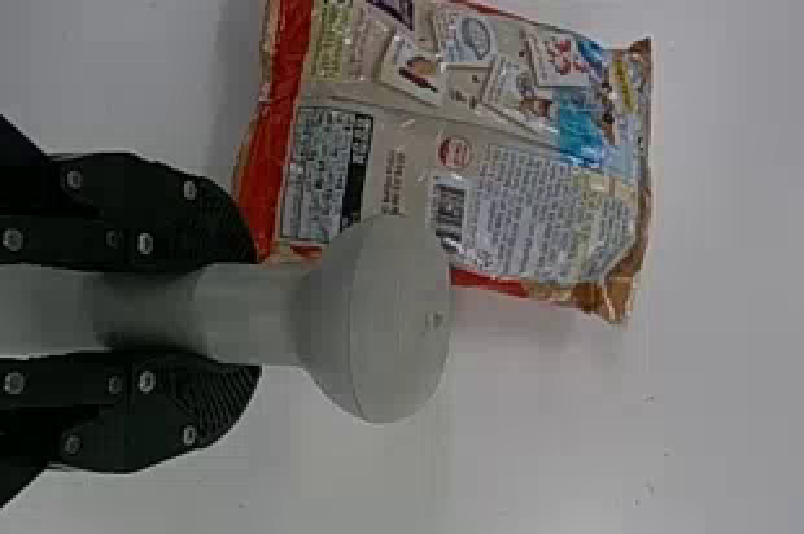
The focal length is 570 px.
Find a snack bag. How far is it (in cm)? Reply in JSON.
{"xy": [455, 115], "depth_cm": 26.8}
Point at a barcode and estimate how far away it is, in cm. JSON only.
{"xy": [449, 198], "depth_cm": 26.4}
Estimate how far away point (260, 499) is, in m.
0.256
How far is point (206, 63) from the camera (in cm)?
27.3
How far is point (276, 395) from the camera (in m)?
0.265
